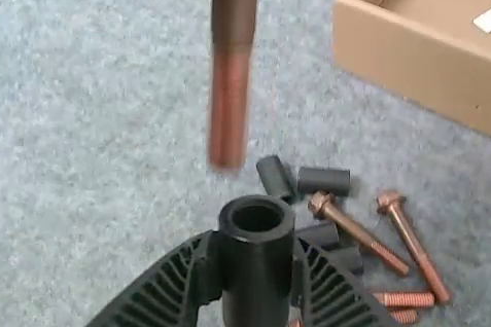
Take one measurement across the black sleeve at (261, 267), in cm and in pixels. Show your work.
Physical size ≈ 1.9 cm
Opposite edges: (219, 267), (291, 267)
Size in pixels = 291 - 219 = 72 px
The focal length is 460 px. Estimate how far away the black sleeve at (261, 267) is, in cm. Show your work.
Depth = focal length · physical size / size in pixels = 460 · 1.9 / 72 = 12.1 cm
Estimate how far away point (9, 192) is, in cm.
34.3
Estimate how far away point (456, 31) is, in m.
0.381
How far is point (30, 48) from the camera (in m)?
0.420
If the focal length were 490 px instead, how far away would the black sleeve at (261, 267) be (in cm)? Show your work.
Depth = focal length · physical size / size in pixels = 490 · 1.9 / 72 = 12.9 cm
